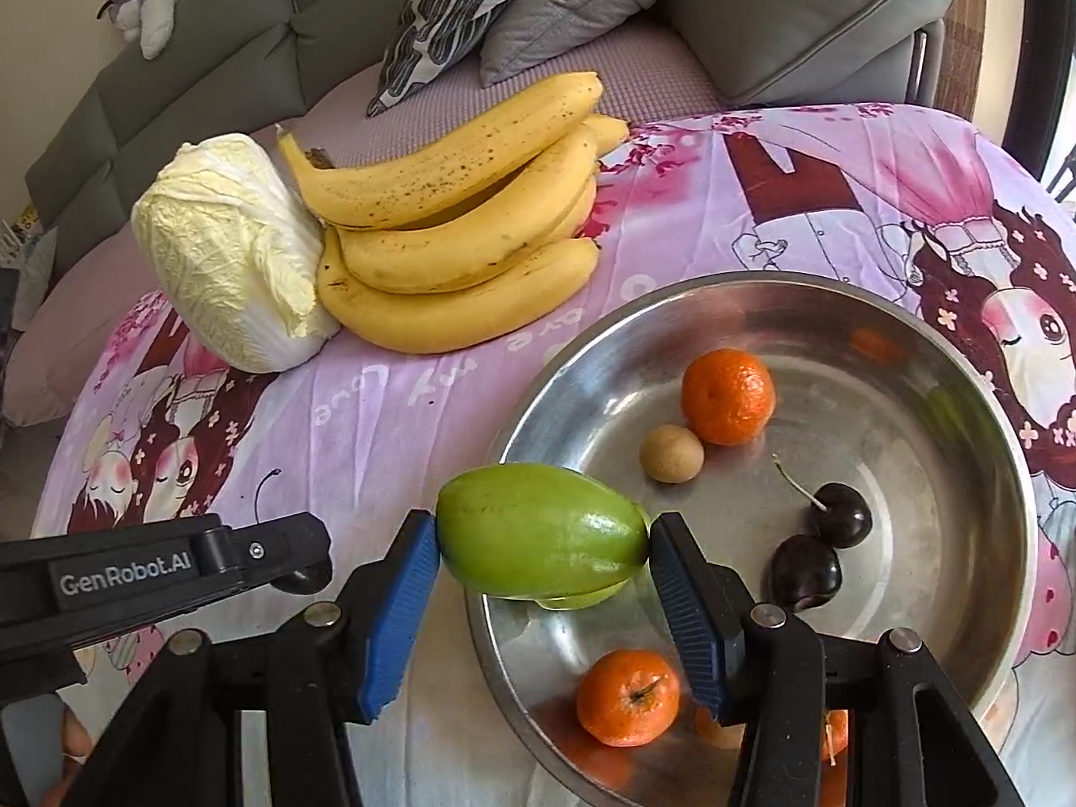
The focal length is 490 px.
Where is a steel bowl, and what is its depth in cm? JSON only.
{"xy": [951, 379], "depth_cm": 15.7}
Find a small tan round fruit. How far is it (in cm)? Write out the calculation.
Location: (671, 455)
Edge pixels: (639, 454), (705, 454)
Span in the image = 705 - 639 = 66 px
Physical span ≈ 2.7 cm
Distance = focal length * physical span / span in the image = 490 * 2.7 / 66 = 20.0 cm
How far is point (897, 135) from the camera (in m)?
0.27
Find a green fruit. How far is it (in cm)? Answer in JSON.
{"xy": [543, 532], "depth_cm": 11.0}
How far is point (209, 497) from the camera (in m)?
0.28
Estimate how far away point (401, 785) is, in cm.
15.7
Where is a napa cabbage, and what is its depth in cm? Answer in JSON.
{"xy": [237, 261], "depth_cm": 22.1}
